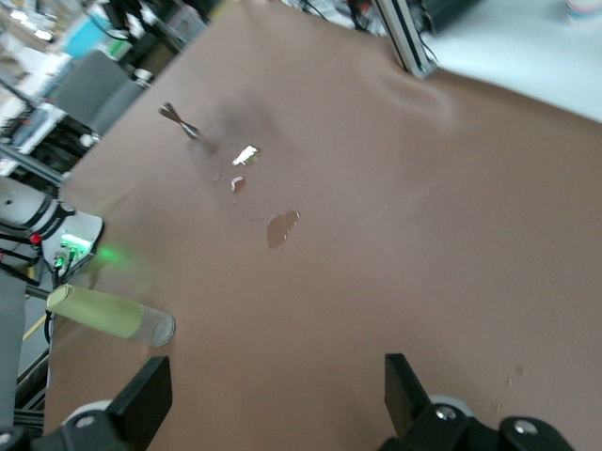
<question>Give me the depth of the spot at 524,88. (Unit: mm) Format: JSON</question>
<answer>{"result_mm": 593}</answer>
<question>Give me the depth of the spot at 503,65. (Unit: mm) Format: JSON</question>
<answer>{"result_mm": 643}</answer>
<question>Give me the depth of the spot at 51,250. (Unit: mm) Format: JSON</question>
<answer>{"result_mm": 1108}</answer>
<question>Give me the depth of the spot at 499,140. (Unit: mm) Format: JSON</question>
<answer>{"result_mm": 567}</answer>
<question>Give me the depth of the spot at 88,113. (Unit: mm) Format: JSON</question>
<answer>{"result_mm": 2305}</answer>
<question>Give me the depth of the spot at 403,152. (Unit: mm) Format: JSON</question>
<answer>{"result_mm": 660}</answer>
